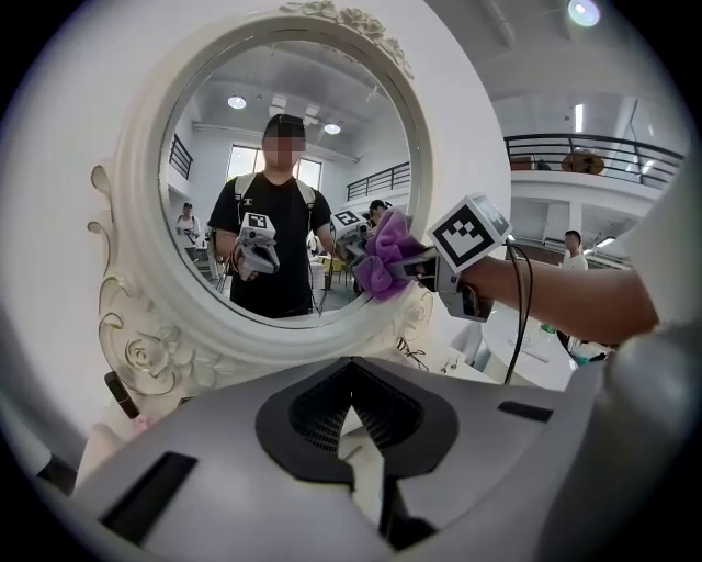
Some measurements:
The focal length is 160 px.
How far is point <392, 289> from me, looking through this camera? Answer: 11.8 inches.
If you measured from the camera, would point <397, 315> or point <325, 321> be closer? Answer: Point <325, 321>.
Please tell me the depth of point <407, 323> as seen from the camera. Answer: 14.6 inches.
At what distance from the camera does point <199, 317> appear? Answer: 5.9 inches.
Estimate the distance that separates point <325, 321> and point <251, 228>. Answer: 12.2 inches.
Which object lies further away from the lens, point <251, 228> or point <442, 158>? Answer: Point <251, 228>.
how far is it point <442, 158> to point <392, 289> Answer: 13.4 inches.
